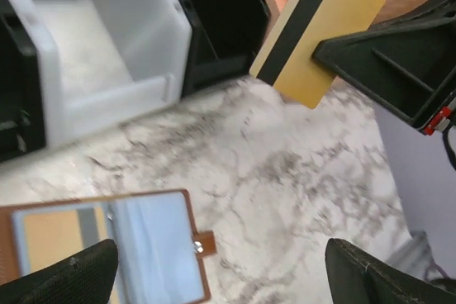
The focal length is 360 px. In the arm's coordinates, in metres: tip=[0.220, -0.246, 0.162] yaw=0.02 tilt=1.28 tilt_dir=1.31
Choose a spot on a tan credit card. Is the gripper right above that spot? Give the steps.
Tan credit card: pixel (314, 20)
Going straight down, the gripper lands at: (81, 273)
Error right in the picture ~ 0.055 m
Error up in the picture ~ 0.139 m
Picture right, in the arm's axes = (cos(yaw), sin(yaw)) = (cos(0.02), sin(0.02)) = (1.000, 0.020)
Picture up, in the arm's axes = (-sin(yaw), cos(yaw)) = (-0.020, 1.000)
Move = error right * picture right + error up * picture up = 0.055 * (1.000, 0.020) + 0.139 * (-0.020, 1.000) = (0.052, 0.140) m
New position = tip + move = (0.220, -0.246) + (0.052, 0.140) = (0.272, -0.106) m
Length of the move = sqrt(0.052**2 + 0.140**2) = 0.149 m
Lined up (within 0.02 m)? 0.149 >= 0.02, so no
